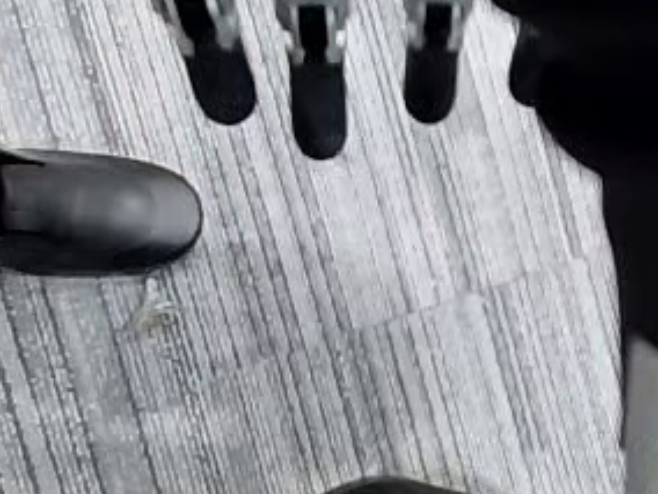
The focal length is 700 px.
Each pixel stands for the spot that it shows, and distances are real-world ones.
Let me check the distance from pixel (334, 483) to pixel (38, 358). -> Around 20.0 cm, point to point.
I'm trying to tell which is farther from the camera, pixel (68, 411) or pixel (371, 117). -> Pixel (371, 117) sits farther back.
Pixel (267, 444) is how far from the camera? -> About 45.3 cm from the camera.
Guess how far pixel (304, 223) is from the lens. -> About 47.8 cm from the camera.
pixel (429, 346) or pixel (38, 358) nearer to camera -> Looks like pixel (38, 358).
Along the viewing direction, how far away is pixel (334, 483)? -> That's 46.3 cm.
